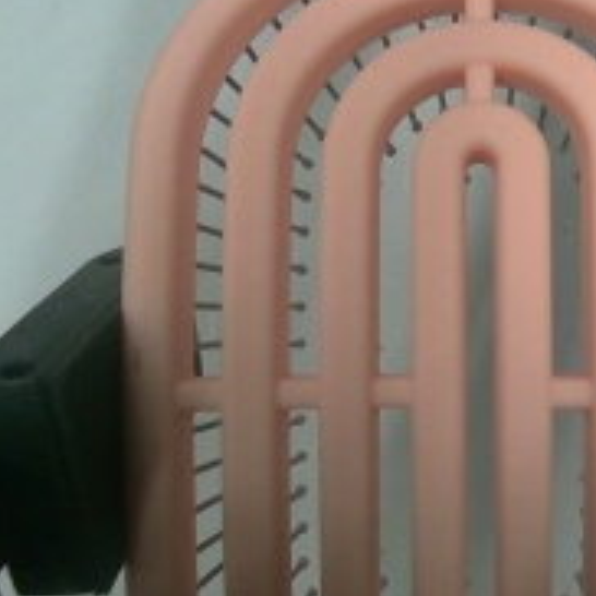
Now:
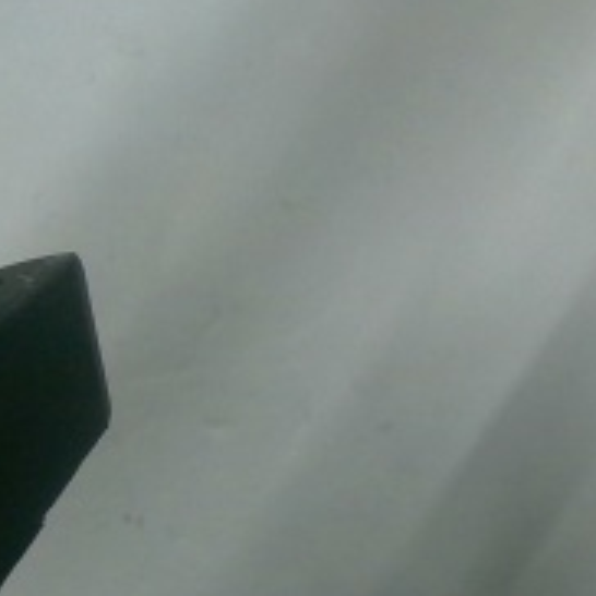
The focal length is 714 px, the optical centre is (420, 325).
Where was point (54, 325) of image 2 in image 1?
on the gripper
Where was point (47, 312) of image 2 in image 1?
on the gripper
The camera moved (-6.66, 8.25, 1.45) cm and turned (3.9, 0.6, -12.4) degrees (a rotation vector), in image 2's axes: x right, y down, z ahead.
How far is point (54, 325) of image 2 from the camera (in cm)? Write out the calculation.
Same point in image 1: it moves with the camera, so can't triangulate
Depth by eye ≈ 7.8 cm
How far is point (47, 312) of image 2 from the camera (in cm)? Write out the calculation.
Same point in image 1: it moves with the camera, so can't triangulate
Depth by eye ≈ 7.7 cm
